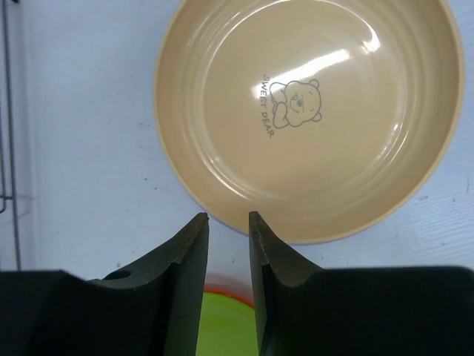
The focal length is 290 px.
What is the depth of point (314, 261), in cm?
24.7
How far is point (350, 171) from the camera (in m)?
0.22
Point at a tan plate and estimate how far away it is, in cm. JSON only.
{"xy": [308, 113], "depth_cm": 22.2}
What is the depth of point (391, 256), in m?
0.23
